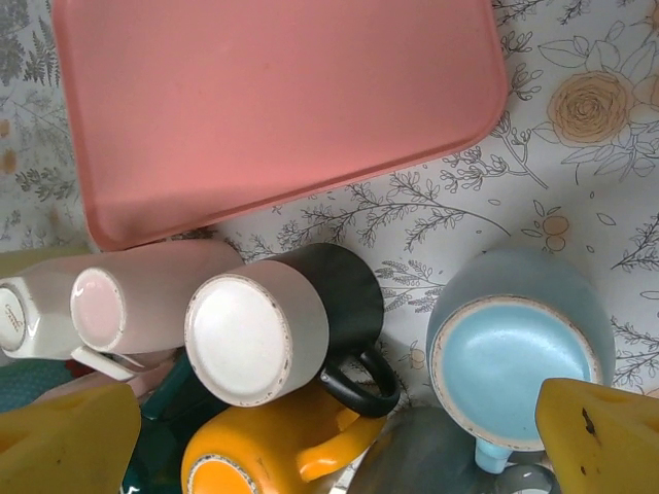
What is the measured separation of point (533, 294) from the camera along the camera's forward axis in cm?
14.3

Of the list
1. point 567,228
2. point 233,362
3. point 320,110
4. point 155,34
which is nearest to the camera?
point 233,362

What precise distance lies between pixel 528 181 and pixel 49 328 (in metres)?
0.33

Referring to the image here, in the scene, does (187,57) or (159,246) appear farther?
(187,57)

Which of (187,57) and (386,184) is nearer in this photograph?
(386,184)

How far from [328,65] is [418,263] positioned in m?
0.15

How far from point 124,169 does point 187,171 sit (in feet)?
0.26

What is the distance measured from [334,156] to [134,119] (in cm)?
20.7

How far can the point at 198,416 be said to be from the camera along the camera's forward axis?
271mm

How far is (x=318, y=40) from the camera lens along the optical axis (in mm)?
279

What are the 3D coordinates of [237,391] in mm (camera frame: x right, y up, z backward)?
(-48, -73, -202)

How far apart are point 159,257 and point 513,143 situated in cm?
23.6

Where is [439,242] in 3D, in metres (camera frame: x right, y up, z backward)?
(0.067, 0.003, -0.254)

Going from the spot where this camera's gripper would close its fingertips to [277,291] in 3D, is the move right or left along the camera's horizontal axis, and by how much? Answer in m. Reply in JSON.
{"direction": "left", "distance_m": 0.028}

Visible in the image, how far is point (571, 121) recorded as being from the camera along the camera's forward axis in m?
0.22

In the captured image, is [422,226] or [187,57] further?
[187,57]

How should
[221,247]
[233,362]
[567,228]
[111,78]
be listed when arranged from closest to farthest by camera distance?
[233,362]
[567,228]
[221,247]
[111,78]

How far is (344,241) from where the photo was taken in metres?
0.28

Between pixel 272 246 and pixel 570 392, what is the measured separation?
24.7 cm

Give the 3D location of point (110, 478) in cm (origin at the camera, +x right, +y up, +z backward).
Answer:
(-4.6, -4.8, -8.3)

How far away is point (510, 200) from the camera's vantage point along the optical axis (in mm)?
235

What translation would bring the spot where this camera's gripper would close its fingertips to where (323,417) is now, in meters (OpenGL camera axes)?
(-0.006, -0.067, -0.147)

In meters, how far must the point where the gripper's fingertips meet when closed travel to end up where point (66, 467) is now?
0.05

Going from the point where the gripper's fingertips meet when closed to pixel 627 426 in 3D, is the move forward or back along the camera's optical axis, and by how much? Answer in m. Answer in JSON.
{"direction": "back", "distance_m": 0.026}

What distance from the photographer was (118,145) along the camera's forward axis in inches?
14.70

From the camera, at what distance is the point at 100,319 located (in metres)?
0.24

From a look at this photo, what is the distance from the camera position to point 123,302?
0.23m
